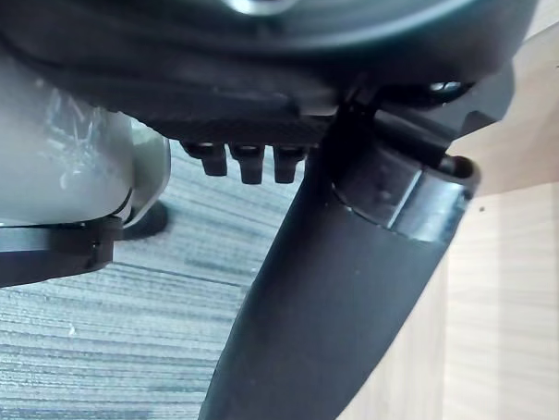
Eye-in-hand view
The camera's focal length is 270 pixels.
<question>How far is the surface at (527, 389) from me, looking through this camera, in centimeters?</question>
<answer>44.4 centimeters</answer>
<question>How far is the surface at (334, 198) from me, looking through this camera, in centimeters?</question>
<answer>6.3 centimeters</answer>
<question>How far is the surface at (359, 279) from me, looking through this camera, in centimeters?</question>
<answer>6.5 centimeters</answer>
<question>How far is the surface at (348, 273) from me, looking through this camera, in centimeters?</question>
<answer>6.5 centimeters</answer>
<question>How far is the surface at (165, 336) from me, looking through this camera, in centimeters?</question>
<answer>41.6 centimeters</answer>
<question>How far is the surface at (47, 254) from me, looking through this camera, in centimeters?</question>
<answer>8.9 centimeters</answer>
